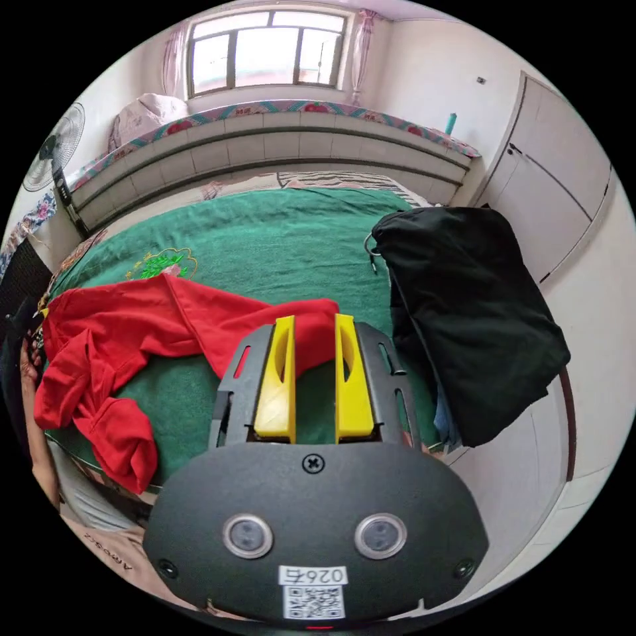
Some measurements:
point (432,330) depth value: 0.295m.
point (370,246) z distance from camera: 0.519m.
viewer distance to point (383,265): 0.490m.
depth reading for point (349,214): 0.607m.
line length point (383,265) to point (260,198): 0.506m.
